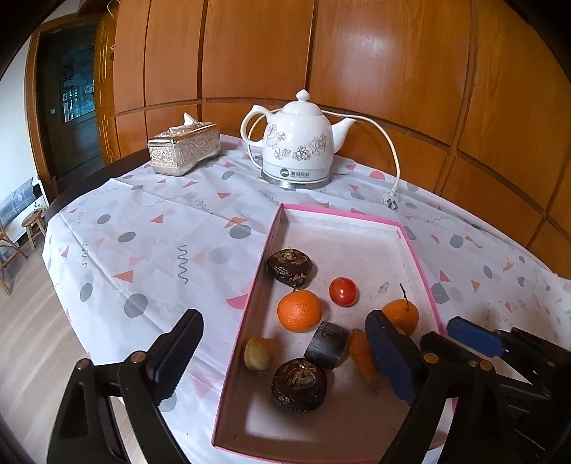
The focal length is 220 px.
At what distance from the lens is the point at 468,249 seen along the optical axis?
1.053 feet

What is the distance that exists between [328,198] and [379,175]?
182 mm

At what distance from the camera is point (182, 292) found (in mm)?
216

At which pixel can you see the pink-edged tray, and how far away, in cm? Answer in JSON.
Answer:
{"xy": [342, 213], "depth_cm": 31.3}

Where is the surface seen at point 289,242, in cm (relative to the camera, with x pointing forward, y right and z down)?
(29.0, 0.9, -0.7)

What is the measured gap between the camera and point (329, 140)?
1.256 feet

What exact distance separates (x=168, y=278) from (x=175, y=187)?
0.856 ft

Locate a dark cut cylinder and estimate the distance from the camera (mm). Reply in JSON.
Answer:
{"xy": [327, 343], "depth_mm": 155}

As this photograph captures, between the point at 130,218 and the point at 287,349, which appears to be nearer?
the point at 287,349

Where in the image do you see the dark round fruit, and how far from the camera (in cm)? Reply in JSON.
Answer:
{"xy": [298, 385], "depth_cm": 13.3}

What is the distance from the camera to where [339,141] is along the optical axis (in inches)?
15.77

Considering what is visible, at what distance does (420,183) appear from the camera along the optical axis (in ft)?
1.50

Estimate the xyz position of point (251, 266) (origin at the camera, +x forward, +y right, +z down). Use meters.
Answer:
(0.257, -0.038, 0.022)

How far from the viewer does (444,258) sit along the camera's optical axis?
0.30 metres

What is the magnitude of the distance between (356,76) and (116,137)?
1.30 metres

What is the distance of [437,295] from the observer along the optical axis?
0.741 ft

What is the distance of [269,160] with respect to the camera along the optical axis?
1.350 feet

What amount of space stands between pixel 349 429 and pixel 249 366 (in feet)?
0.32

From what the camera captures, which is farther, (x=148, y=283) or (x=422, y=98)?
(x=422, y=98)

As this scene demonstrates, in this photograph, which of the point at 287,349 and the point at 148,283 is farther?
the point at 148,283

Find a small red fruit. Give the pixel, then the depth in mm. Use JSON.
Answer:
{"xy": [343, 291], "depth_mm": 205}
